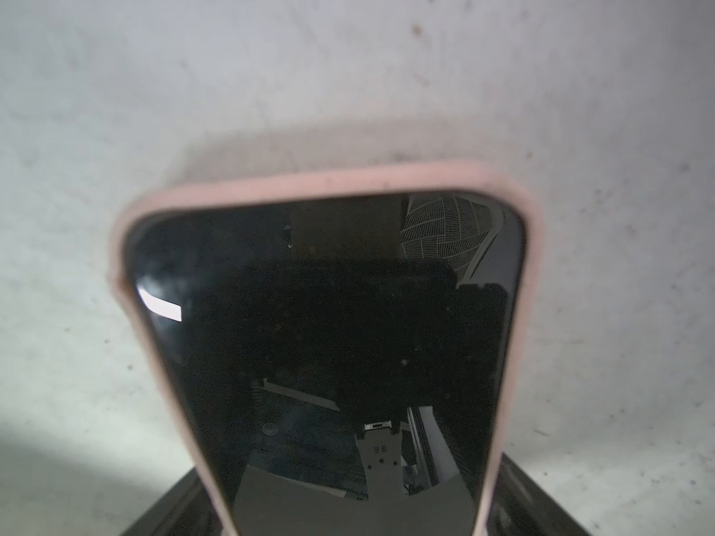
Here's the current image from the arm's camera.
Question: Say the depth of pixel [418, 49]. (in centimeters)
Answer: roughly 4.6 centimeters

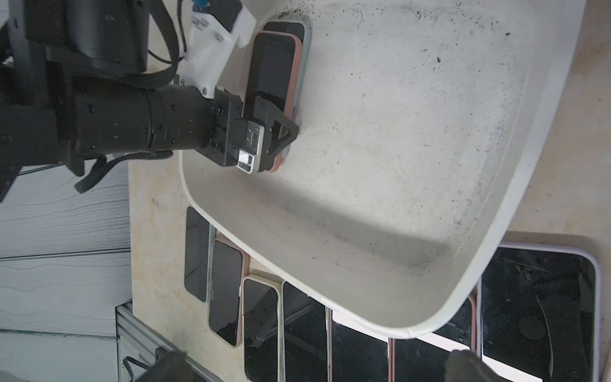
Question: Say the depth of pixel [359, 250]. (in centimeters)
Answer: roughly 30.3 centimeters

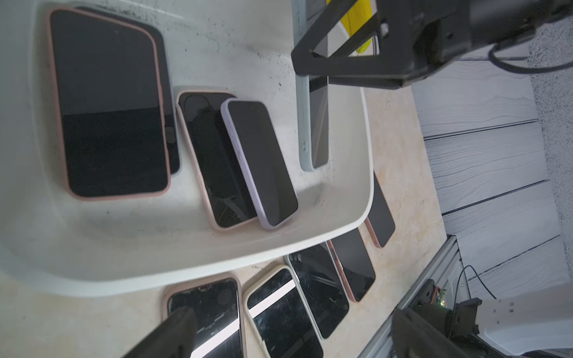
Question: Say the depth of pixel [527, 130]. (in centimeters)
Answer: roughly 49.1 centimeters

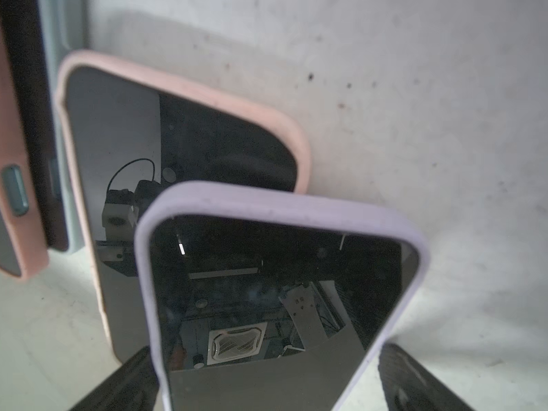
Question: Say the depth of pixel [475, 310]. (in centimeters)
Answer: roughly 7.3 centimeters

